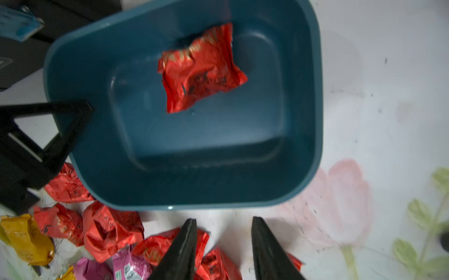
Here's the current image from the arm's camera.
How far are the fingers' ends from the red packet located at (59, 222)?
around 12.8 in
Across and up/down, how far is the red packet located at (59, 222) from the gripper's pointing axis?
10.6 in left, then 5.7 in down
